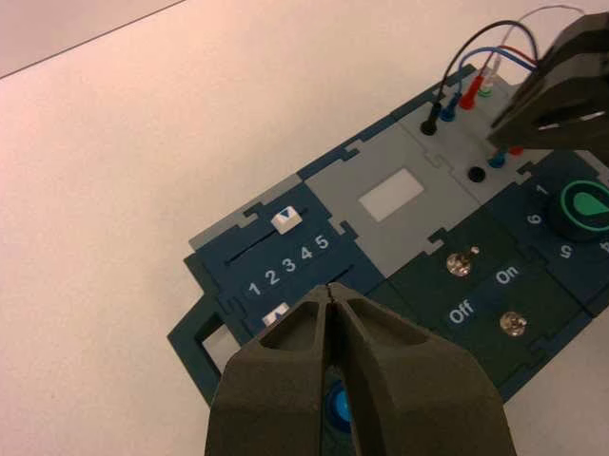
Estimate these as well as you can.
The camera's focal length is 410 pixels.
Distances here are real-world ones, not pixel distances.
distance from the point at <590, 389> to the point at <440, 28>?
0.410 m
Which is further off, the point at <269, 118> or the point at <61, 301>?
the point at <269, 118>
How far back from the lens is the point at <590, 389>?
0.315 m
